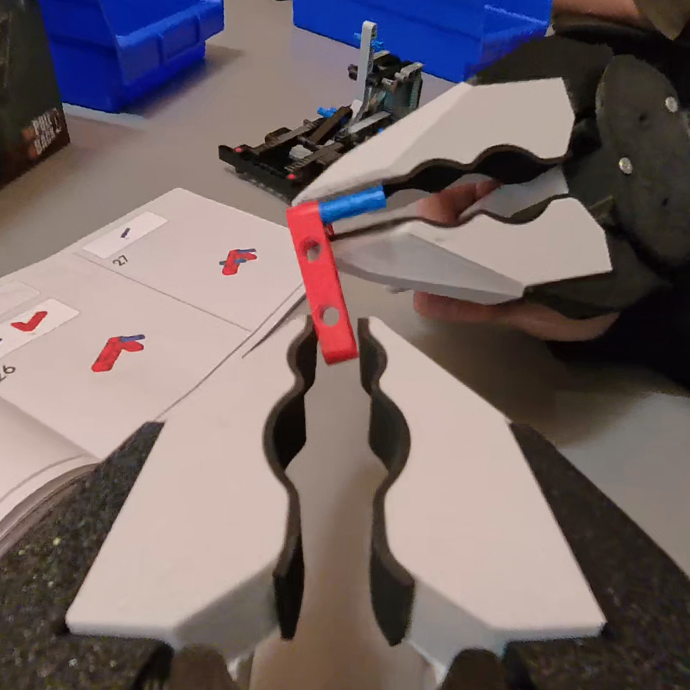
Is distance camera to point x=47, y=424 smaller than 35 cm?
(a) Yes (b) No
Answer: a
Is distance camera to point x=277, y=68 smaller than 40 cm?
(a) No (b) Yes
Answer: a
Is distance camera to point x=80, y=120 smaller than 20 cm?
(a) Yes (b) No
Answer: b
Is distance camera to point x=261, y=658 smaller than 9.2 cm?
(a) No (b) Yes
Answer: a
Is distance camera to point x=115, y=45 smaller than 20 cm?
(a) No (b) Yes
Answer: a
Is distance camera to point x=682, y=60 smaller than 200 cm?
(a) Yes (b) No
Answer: a
